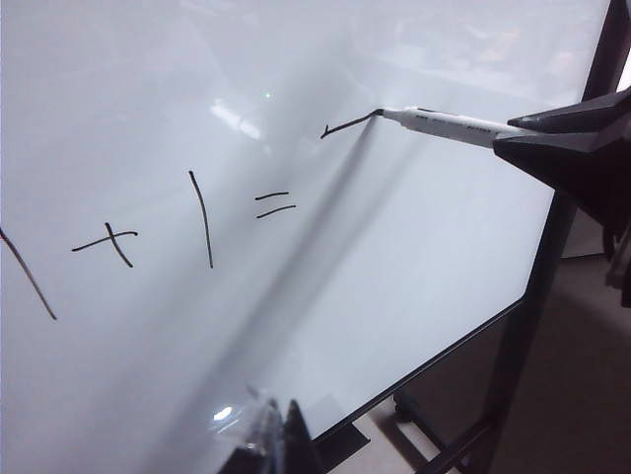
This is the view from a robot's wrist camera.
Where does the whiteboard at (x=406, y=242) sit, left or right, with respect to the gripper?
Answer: Right
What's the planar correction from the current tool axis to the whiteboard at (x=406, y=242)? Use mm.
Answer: Right: 83 mm, down: 126 mm
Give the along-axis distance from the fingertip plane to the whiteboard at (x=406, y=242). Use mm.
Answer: 298 mm
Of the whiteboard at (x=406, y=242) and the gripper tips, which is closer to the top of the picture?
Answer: The whiteboard at (x=406, y=242)
